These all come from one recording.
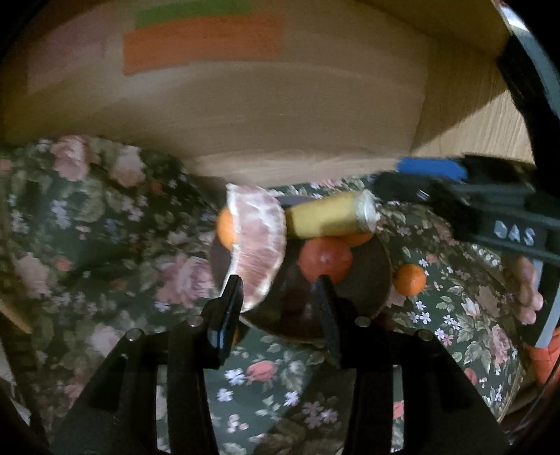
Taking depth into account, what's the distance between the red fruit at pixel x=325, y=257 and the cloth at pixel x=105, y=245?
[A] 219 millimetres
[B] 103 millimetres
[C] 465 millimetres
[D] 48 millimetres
[A]
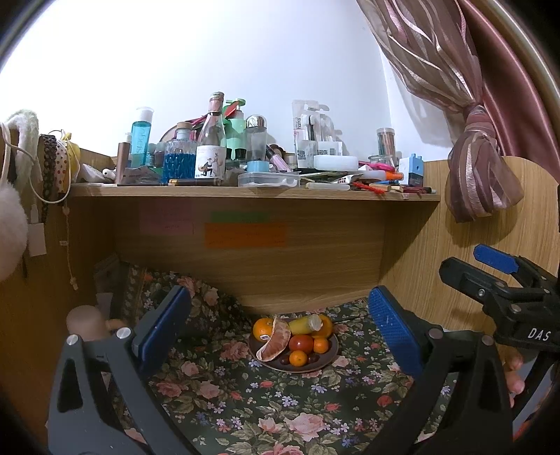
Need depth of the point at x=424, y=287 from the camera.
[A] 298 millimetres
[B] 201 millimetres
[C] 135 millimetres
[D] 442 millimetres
[D]
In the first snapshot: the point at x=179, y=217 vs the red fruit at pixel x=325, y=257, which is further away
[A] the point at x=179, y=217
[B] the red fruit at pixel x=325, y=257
[A]
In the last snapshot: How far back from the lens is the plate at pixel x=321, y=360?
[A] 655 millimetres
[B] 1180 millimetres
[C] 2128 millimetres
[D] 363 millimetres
[D]
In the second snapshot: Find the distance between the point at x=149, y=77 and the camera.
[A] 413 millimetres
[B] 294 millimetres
[A]
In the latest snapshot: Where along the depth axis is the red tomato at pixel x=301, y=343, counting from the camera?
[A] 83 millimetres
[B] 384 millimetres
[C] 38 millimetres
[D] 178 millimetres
[B]
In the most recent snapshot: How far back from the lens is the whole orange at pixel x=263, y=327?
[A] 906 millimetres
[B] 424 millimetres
[B]
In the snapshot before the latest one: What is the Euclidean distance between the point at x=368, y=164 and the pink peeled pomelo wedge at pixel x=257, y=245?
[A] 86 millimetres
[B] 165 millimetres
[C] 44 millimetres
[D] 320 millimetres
[D]
